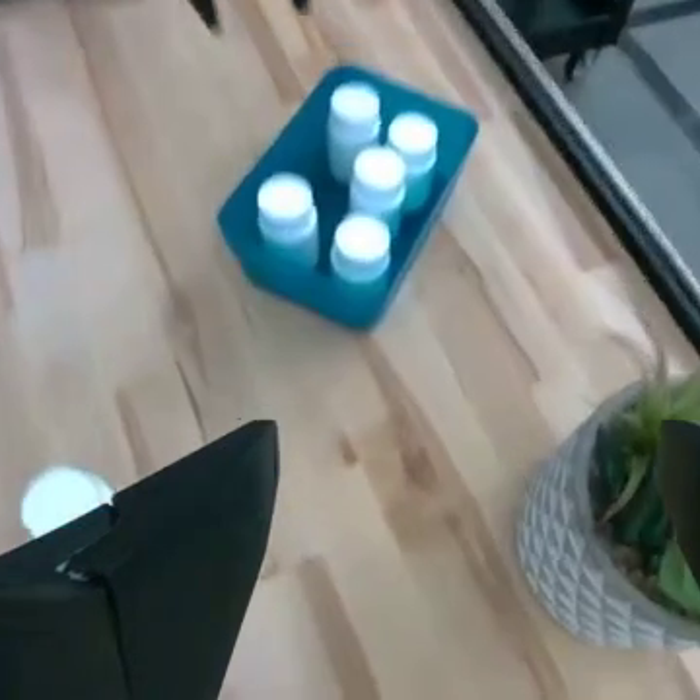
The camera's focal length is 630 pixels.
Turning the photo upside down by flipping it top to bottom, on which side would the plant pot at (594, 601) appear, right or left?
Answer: right
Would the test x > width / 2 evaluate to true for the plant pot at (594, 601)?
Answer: yes
